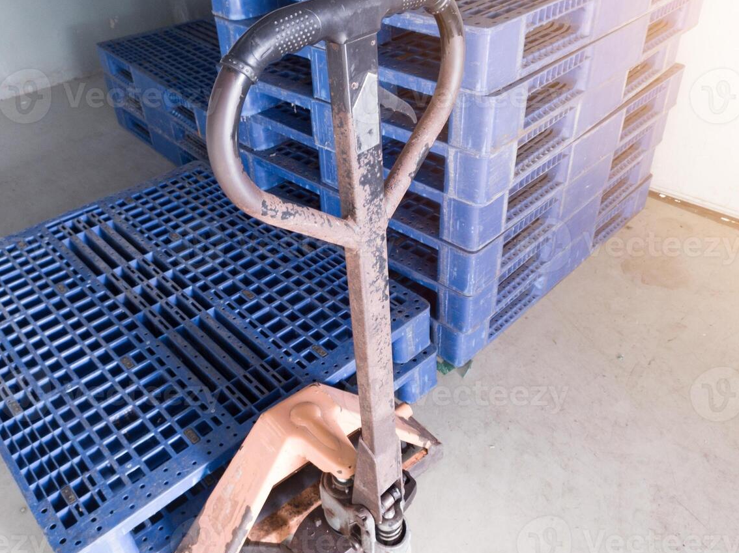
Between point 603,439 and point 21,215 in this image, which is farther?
point 21,215

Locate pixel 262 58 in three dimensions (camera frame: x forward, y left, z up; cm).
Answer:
(90, 15, 31)

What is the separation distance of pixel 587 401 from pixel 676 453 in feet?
1.18

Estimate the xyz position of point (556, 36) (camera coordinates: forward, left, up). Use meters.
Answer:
(2.19, -0.65, 0.84)

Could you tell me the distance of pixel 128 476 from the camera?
5.68 feet

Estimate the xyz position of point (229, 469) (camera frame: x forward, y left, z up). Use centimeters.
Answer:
(170, 38, -52)

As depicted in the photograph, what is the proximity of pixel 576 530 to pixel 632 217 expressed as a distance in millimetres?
2005

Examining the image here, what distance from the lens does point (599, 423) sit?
2.46 meters

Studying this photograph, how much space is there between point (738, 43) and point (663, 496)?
230cm

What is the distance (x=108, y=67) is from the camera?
4314 millimetres

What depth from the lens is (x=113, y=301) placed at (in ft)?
7.68

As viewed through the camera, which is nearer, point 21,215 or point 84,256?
point 84,256

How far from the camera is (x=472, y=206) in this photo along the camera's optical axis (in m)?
2.12

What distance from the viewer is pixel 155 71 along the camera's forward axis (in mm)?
3824

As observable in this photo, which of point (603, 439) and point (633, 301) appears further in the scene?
point (633, 301)

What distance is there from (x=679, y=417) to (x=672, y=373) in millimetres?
243

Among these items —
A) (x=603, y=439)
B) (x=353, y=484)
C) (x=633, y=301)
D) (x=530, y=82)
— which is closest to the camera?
(x=353, y=484)

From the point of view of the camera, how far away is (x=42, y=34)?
541 cm

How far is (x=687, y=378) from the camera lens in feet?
8.63

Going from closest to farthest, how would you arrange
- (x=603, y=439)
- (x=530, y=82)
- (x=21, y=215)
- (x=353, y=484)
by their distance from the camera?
(x=353, y=484) < (x=530, y=82) < (x=603, y=439) < (x=21, y=215)

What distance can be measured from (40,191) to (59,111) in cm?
136

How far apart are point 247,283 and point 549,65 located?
135 cm

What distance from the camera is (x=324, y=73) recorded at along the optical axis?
2097 millimetres
